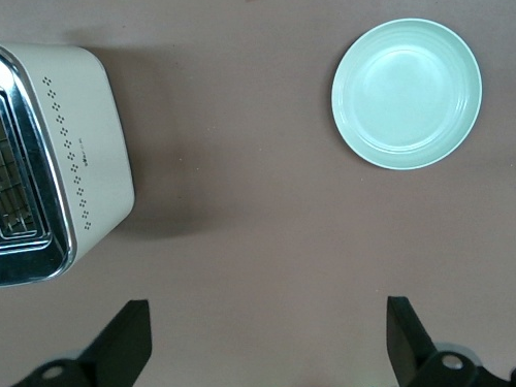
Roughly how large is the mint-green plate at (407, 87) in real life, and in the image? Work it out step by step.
Real span ≈ 19.9 cm
Edges: (407, 19), (407, 168)
Span in the image = 168 - 19 = 149 px
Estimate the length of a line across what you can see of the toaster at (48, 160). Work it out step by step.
Real span ≈ 25.3 cm
Edges: (48, 45), (48, 279)
Span in the image = 279 - 45 = 234 px
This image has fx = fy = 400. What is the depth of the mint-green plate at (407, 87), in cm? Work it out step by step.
Distance = focal length · real span / span in the image = 400 · 19.9 / 149 = 53.4 cm
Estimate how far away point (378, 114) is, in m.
0.55
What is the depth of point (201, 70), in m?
0.54
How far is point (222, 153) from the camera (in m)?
0.57
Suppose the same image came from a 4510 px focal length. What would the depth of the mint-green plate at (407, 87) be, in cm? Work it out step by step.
Distance = focal length · real span / span in the image = 4510 · 19.9 / 149 = 602.3 cm
